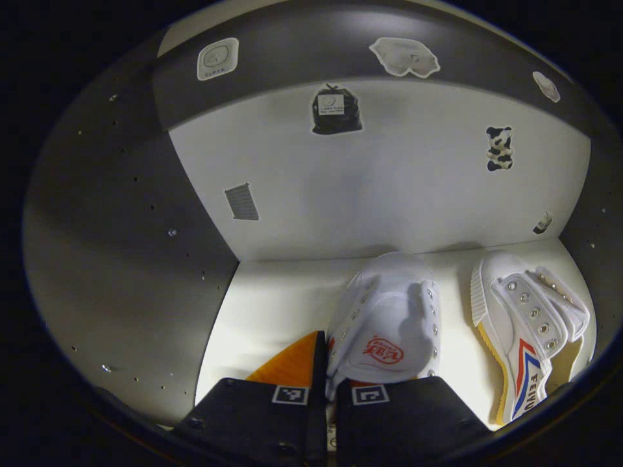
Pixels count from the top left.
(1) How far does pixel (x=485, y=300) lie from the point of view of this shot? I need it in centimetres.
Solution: ~13.0 cm
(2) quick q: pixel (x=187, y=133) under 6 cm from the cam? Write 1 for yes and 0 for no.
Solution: 0
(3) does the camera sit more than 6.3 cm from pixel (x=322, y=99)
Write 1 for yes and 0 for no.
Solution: 1
